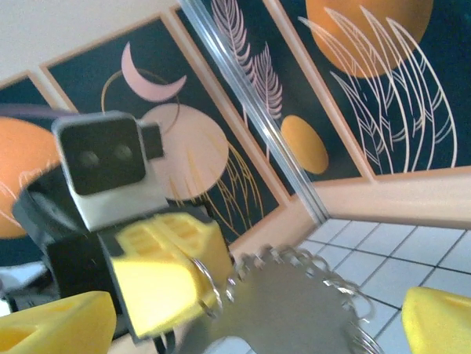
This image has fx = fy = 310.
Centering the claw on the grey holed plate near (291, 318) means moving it 1.5 cm to the right and 3.0 cm down.
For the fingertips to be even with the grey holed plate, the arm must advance 2.2 cm.
